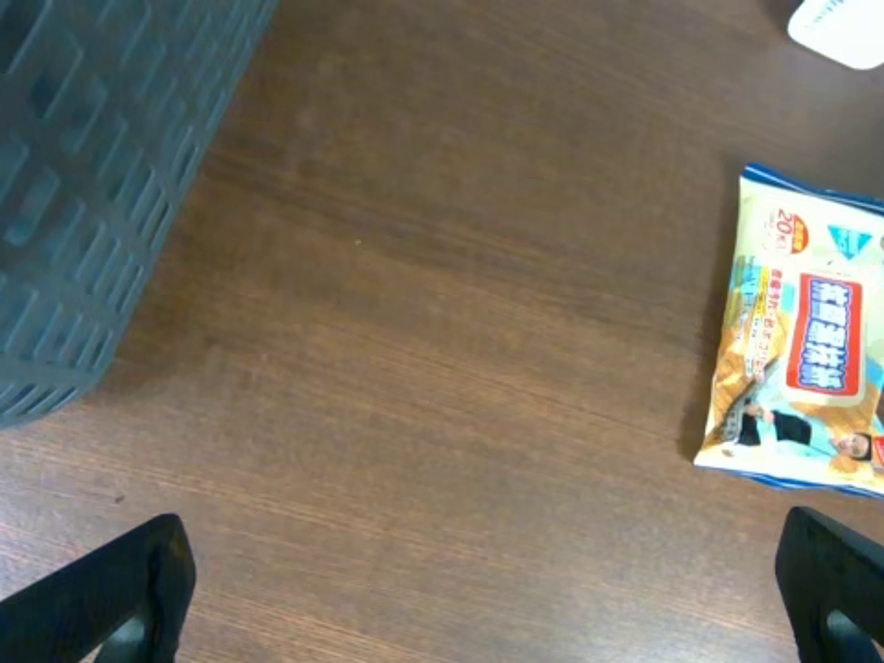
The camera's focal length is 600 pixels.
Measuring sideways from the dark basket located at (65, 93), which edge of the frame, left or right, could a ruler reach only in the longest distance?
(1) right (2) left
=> 1
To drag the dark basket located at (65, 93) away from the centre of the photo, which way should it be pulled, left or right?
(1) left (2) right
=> 1
